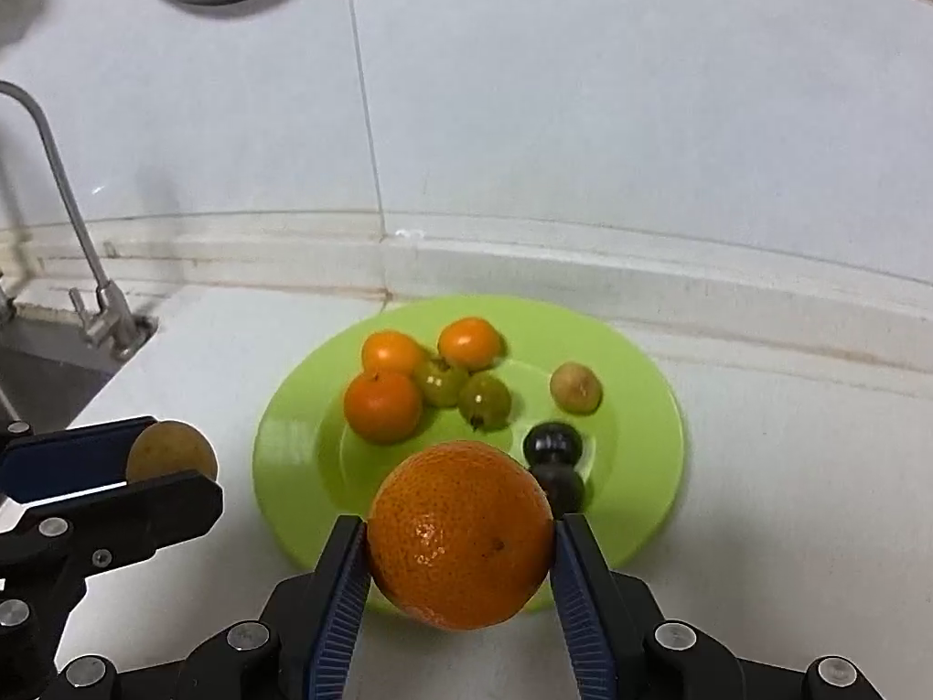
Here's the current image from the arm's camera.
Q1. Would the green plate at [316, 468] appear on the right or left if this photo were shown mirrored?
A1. Right

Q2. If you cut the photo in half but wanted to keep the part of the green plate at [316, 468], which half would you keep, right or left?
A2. Left

